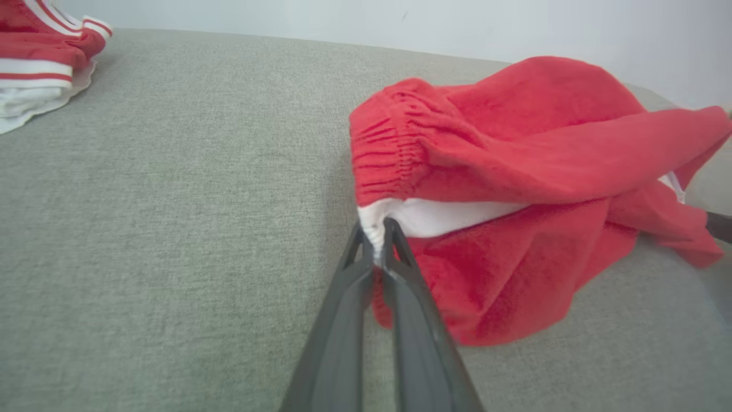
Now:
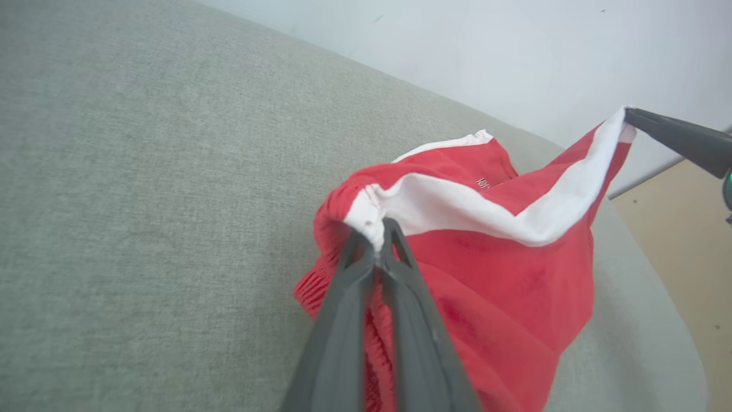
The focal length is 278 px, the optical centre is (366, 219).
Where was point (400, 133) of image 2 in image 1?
[449, 80]
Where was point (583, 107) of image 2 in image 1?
[640, 38]
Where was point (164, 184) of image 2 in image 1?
[273, 127]
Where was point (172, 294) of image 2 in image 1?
[295, 190]
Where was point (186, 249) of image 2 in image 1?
[298, 163]
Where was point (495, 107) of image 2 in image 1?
hidden
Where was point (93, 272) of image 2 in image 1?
[237, 180]
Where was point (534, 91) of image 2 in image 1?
[579, 37]
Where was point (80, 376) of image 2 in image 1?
[240, 243]
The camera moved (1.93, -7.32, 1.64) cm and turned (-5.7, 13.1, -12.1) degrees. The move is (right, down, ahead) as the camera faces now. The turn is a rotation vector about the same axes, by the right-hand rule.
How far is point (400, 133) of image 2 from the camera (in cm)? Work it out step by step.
In image 1: (449, 80)
Lens distortion: small
With the camera's turn undone = (449, 80) rotated by (5.7, -13.1, 12.1) degrees = (416, 67)
Disparity in y = 67 - 133 = -66 px
Pixels from centre = 67 - 219 = -152 px
Depth = (focal length * move down - pixels from centre * move ahead) / disparity = (278 * (-7.32) - (-152) * 1.64) / (-66) = (-2034.96 - (-249.28)) / (-66) = -1785.68 / (-66) = 27.1 cm
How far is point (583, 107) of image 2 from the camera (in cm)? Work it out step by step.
In image 1: (640, 38)
Lens distortion: too large to triangulate
Estimated depth ≈ 67.6 cm
